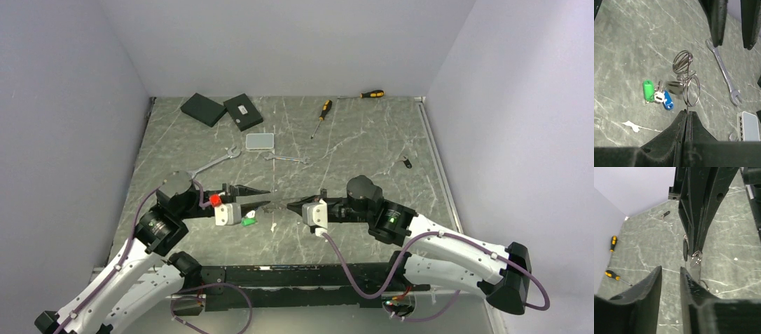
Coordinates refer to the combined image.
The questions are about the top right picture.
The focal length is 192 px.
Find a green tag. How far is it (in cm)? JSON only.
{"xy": [647, 90], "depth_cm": 40.2}
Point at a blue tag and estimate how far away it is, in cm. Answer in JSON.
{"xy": [668, 101], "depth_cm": 42.2}
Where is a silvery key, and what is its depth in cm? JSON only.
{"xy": [674, 85], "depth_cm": 44.5}
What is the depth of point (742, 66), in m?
0.666
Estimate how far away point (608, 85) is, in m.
0.361
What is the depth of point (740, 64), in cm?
66.5
